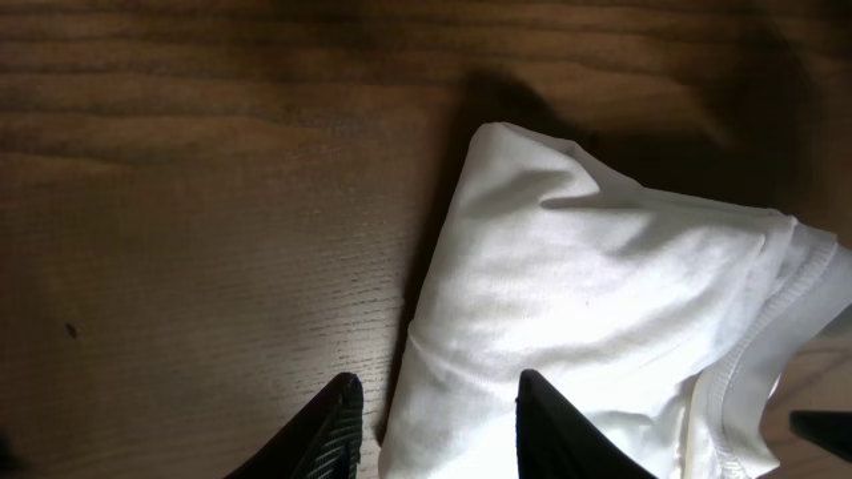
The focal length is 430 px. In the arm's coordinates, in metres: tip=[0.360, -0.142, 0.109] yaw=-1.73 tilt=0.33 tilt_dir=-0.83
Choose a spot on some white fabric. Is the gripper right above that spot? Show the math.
White fabric: pixel (554, 233)
Going straight down, the gripper lands at: (376, 262)
Error right in the image ≈ 0.064 m
Error up in the image ≈ 0.021 m
Image right, in the arm's axes = (cos(yaw), sin(yaw)) = (cos(-1.73), sin(-1.73)) = (-0.159, -0.987)
Image up, in the arm's axes = (-sin(yaw), cos(yaw)) = (0.987, -0.159)
Move = error right × image right + error up × image up = 0.064 × (-0.159, -0.987) + 0.021 × (0.987, -0.159) = (0.011, -0.067) m
New position = tip + move = (0.360, -0.142) + (0.011, -0.067) = (0.371, -0.209) m
Length of the move = √(0.011² + (-0.067)²) = 0.068 m
Lined up (within 0.02 m)? 0.068 ≥ 0.02, so no
